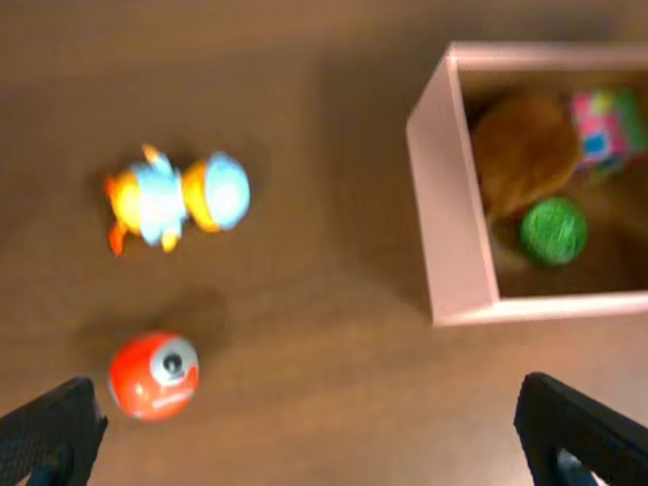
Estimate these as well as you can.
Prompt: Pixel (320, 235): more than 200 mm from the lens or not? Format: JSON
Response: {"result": true}

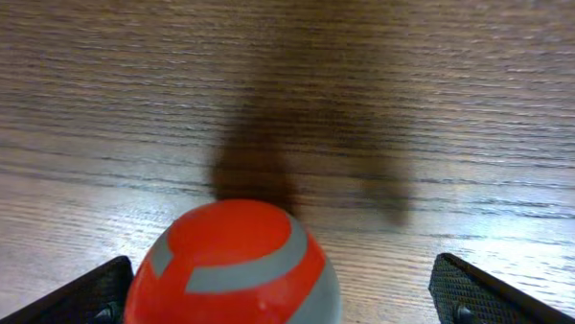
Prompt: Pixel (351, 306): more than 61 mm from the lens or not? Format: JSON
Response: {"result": true}

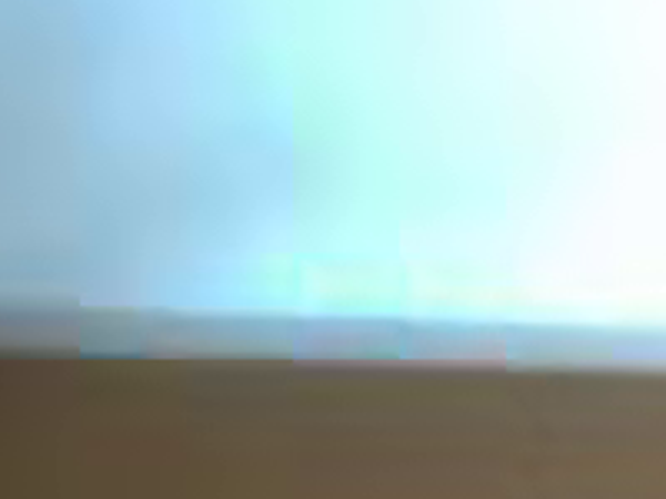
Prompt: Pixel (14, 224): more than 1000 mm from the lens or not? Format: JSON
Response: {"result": false}

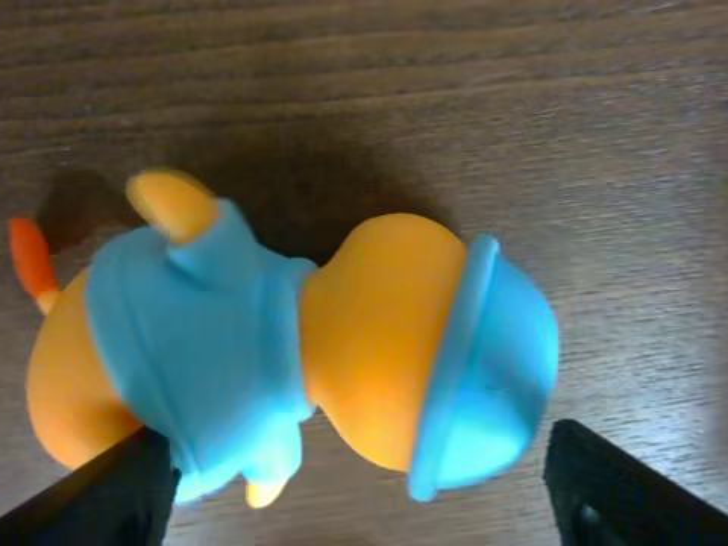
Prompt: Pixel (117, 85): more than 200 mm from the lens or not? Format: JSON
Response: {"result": false}

